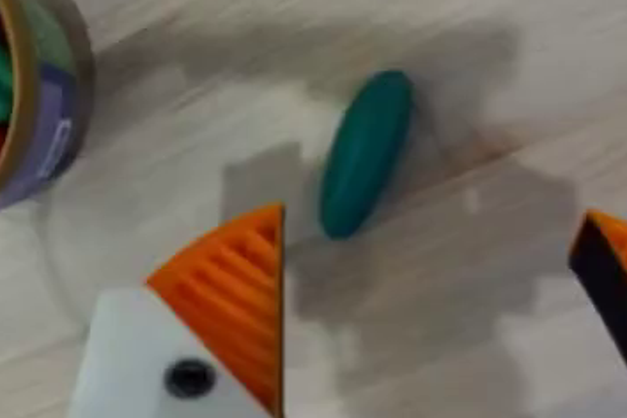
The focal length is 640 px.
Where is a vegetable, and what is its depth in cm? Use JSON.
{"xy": [367, 153], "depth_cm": 31.7}
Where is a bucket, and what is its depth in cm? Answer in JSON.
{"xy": [45, 110], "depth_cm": 30.2}
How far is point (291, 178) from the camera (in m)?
0.358
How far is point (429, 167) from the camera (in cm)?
34.9
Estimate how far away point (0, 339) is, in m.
0.378
